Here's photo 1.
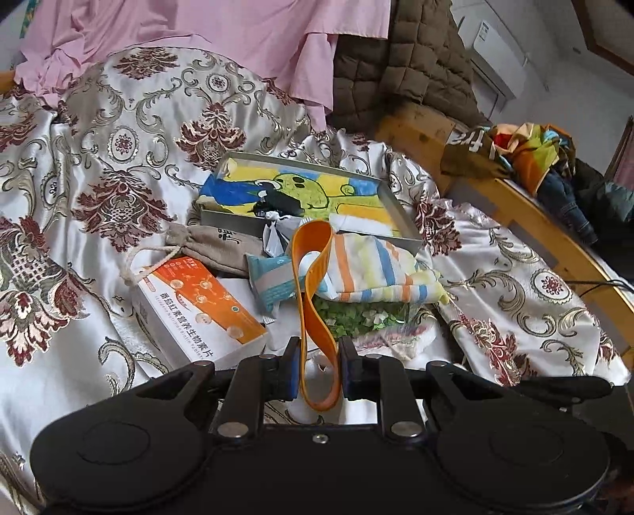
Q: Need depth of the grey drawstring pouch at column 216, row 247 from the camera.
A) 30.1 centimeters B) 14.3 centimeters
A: A)
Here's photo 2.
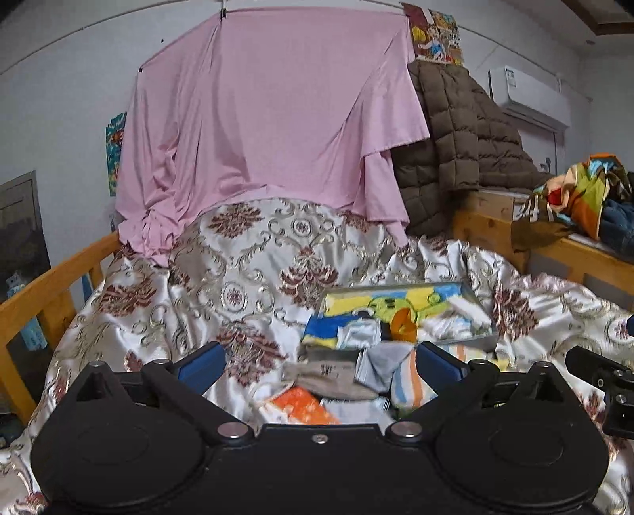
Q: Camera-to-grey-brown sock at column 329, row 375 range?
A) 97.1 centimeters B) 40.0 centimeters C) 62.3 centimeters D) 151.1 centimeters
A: B)
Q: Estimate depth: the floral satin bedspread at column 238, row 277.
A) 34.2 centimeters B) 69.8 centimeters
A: B)
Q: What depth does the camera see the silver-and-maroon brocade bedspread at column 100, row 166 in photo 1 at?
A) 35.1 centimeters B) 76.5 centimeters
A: A)
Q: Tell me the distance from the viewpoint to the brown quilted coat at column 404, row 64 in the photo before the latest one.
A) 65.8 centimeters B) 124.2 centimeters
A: A)
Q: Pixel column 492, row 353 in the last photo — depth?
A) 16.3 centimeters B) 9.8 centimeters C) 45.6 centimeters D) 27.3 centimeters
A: C)
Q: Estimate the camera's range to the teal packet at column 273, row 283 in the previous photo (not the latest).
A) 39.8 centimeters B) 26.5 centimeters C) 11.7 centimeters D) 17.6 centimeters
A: B)
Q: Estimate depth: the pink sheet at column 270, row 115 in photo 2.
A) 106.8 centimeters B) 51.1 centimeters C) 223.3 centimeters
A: A)
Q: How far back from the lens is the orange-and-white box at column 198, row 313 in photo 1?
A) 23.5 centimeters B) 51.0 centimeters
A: A)
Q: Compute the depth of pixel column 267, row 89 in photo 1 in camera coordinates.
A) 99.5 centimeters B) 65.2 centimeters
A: B)
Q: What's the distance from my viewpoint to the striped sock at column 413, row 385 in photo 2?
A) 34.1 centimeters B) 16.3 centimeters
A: A)
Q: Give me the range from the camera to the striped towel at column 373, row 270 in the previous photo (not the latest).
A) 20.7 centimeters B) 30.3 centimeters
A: B)
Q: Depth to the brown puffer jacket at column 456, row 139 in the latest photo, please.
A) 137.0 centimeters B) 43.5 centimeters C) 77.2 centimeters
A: C)
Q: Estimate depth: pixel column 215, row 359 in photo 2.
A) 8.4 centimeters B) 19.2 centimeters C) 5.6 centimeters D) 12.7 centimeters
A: D)
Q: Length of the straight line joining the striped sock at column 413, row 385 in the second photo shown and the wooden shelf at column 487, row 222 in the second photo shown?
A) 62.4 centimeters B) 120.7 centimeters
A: A)
